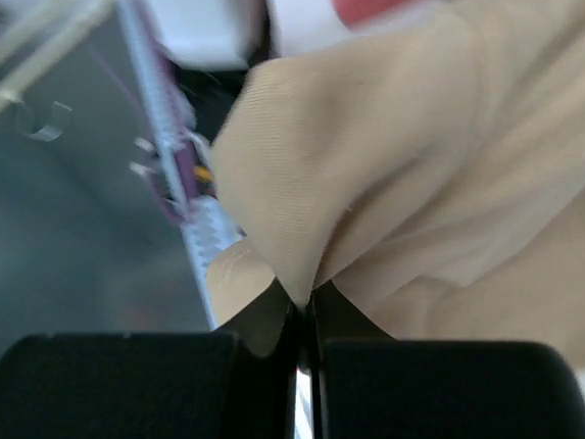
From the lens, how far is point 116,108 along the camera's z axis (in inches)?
18.05

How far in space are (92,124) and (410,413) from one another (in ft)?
1.644

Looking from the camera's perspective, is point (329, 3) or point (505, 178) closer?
point (505, 178)

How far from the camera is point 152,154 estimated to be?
428mm

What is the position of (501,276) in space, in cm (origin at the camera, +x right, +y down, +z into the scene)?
(13.2, 3.6, 24.6)

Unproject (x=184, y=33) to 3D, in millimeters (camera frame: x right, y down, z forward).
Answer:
(-64, -110, 237)

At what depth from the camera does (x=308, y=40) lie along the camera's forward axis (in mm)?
452

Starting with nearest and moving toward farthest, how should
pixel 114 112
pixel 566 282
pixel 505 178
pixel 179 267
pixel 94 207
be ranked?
pixel 505 178, pixel 566 282, pixel 179 267, pixel 94 207, pixel 114 112

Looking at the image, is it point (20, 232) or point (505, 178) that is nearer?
point (505, 178)

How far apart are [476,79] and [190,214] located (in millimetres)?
297

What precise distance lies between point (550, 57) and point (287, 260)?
0.532 ft

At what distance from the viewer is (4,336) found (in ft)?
1.256

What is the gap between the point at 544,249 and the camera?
0.250 meters

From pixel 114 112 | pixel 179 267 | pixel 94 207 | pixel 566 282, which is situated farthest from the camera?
pixel 114 112

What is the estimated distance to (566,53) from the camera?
0.180m

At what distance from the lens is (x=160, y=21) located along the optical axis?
23.1cm

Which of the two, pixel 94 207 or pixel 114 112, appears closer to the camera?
pixel 94 207

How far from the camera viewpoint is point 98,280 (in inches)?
15.29

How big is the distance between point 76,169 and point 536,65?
432 mm

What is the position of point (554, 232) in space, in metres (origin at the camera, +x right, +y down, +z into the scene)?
(0.170, 0.008, 0.250)

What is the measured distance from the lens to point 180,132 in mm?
425

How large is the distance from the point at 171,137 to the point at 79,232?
13.4 cm
